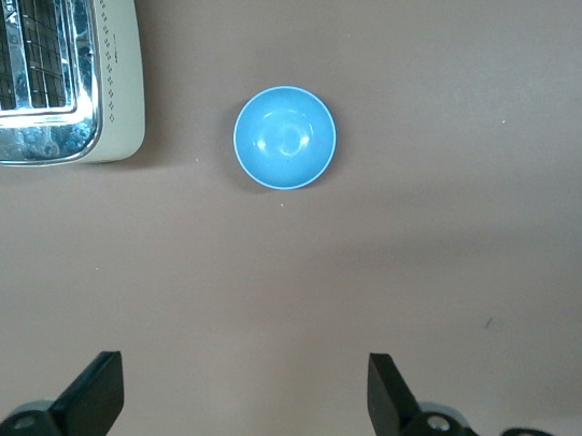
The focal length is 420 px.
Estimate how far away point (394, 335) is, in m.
0.651
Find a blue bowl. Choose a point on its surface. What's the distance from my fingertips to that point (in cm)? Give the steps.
Where the fingertips would meet: pixel (245, 378), depth ≈ 16.4 cm
Blue bowl: pixel (285, 126), depth ≈ 58.8 cm
Ahead = object depth - fingertip depth = 58.8 - 16.4 = 42.4 cm
Right of the fingertips ≈ 3.1 cm
Down from the fingertips ≈ -19.7 cm
Distance = √(ahead² + right² + down²) = √(42.4² + 3.1² + (-19.7)²) = 46.9 cm
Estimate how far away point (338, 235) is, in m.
0.629
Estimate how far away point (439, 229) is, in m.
0.625
